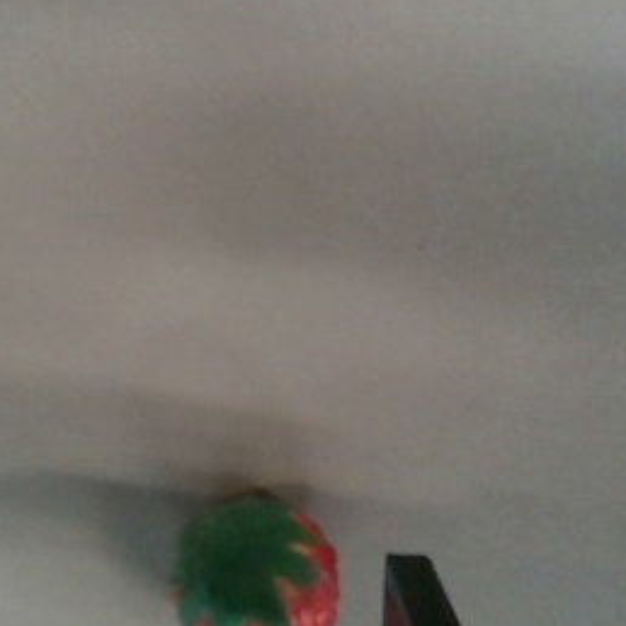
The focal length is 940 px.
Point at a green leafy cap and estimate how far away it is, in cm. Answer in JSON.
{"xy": [255, 581], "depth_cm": 16.7}
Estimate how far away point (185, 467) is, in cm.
18.7
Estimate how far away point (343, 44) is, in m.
0.157
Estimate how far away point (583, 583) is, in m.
0.194
